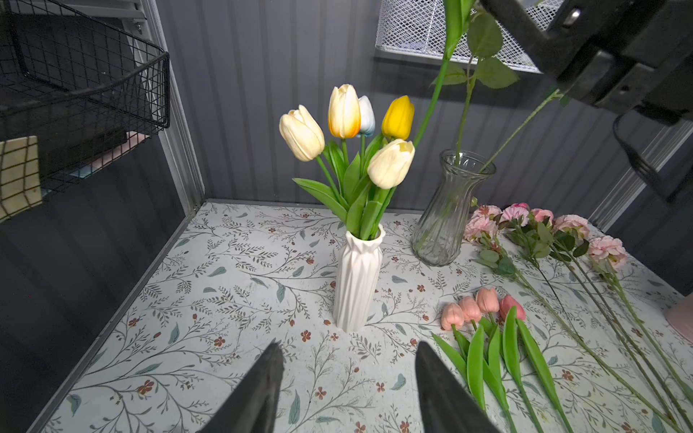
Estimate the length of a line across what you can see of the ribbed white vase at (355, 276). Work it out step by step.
Actual span ≈ 5.6 cm
Endpoints: (337, 273), (377, 281)
Span in the image = sqrt((377 - 337)^2 + (281 - 273)^2) = 41 px
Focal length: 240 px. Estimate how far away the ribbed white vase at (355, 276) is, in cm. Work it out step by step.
Depth = focal length * actual span / span in the image = 240 * 5.6 / 41 = 32.8 cm
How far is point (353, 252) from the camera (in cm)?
30.8
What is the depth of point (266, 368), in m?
0.078
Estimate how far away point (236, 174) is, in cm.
62.1
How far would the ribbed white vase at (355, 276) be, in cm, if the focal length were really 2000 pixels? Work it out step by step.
Depth = focal length * actual span / span in the image = 2000 * 5.6 / 41 = 273.2 cm
